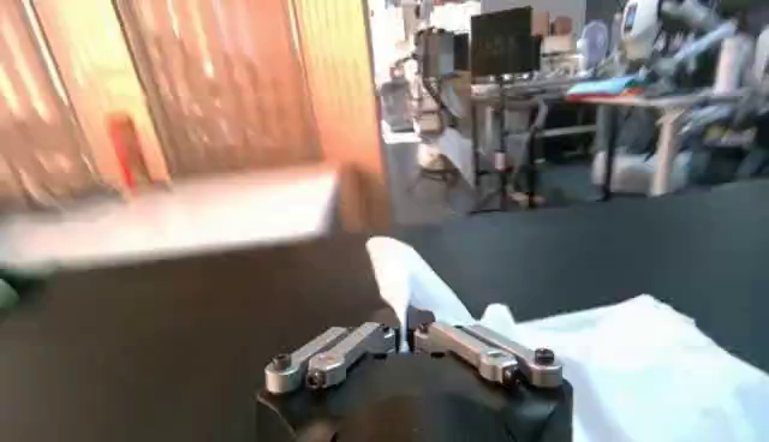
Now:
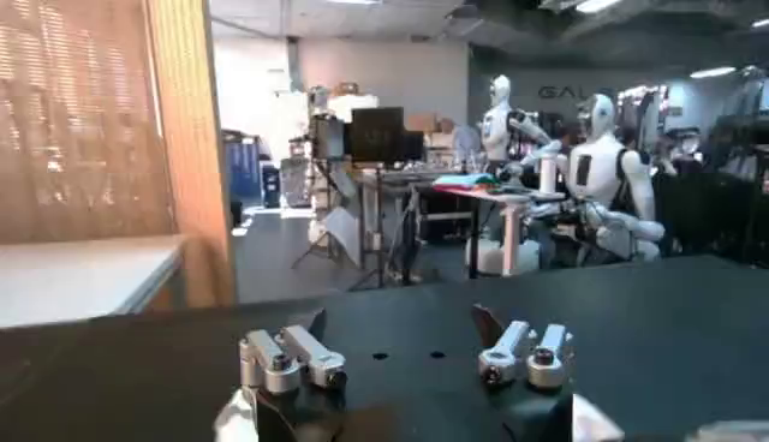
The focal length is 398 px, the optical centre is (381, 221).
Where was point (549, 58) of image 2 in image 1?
out of view
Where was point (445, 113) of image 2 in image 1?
[559, 10]
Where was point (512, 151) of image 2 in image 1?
[660, 46]
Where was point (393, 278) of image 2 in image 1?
[516, 199]
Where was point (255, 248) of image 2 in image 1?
hidden
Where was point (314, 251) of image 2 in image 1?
[427, 175]
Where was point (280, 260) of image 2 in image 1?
[394, 185]
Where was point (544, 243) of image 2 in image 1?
[695, 154]
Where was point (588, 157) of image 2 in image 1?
out of view
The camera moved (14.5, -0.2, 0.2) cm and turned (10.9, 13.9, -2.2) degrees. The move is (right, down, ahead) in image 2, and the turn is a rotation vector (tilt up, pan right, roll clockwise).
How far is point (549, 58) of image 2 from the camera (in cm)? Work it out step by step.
Match in image 1: out of view, so can't triangulate
Depth by eye ≈ 644.9 cm
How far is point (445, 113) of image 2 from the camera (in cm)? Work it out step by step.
Match in image 1: (559, 10)
Lens distortion: small
Corrected for the turn = (559, 10) rotated by (-10.9, -13.9, 2.2) degrees = (449, 114)
Shift in x = 449 - 445 = 4 px, too small to triangulate
Depth by eye ≈ 713.7 cm
